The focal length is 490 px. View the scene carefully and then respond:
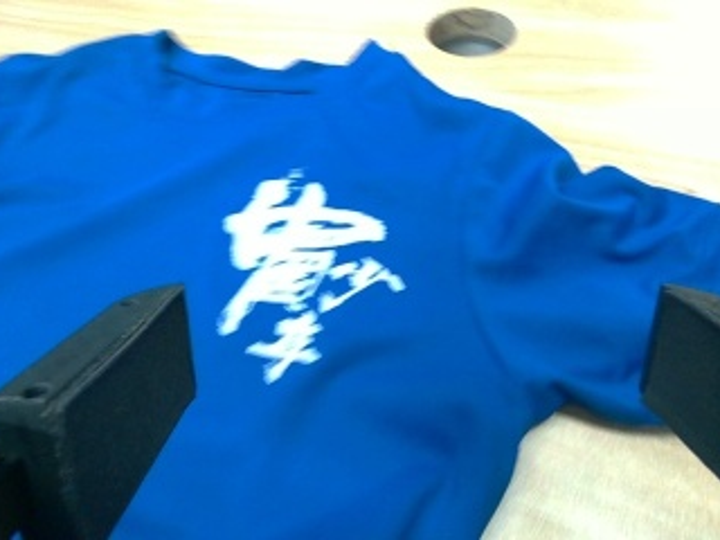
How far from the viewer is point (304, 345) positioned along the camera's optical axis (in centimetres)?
17.3

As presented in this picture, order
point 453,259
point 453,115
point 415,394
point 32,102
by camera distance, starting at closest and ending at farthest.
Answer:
point 415,394, point 453,259, point 453,115, point 32,102

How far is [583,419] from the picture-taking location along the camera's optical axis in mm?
150

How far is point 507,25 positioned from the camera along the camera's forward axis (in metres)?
0.278

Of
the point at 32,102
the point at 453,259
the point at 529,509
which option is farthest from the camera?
the point at 32,102

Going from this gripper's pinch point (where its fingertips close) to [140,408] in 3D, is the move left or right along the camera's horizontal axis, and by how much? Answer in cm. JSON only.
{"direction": "left", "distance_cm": 4.5}

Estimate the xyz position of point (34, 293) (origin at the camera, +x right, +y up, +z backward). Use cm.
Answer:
(-12.8, -0.9, -19.6)

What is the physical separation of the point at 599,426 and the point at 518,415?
0.025 m

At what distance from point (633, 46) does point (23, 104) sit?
1.078 feet

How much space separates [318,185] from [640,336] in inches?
5.43

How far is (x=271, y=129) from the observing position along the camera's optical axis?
239mm

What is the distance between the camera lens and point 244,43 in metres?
0.289

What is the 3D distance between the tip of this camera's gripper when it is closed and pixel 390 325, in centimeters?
6.3

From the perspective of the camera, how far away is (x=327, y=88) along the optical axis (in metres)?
0.254

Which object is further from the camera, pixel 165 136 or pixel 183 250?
pixel 165 136

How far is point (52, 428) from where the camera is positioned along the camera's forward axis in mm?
57

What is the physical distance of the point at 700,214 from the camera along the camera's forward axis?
18.5 centimetres

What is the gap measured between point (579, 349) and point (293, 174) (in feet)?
0.452

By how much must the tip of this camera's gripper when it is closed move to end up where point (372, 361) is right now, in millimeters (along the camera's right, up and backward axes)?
(-7, -25, -54)

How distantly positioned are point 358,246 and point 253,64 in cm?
14.7

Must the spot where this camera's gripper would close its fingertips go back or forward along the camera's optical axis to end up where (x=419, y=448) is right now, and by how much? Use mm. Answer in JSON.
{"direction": "forward", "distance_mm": 36}

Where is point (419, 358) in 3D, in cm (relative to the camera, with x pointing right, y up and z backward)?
(2.0, -3.0, -16.5)

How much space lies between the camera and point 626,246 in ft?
0.591

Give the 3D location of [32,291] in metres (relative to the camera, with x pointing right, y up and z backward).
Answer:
(-0.130, -0.008, -0.197)

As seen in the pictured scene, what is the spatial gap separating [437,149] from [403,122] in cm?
2.4

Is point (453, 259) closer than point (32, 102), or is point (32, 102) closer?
point (453, 259)

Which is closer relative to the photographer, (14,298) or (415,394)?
(415,394)
